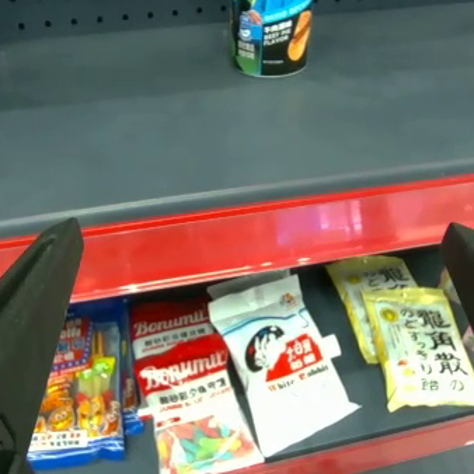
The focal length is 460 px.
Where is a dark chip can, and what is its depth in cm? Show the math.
Pixel: (271, 32)
Endpoints: (233, 37), (310, 37)
Apparent size = 310 - 233 = 77 px
Real size: about 6.2 cm
Depth = focal length * real size / apparent size = 460 * 6.2 / 77 = 37.0 cm
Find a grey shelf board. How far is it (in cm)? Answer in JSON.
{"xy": [204, 131], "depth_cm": 31.7}
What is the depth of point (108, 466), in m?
0.560
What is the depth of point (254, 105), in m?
0.345
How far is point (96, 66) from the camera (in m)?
0.405
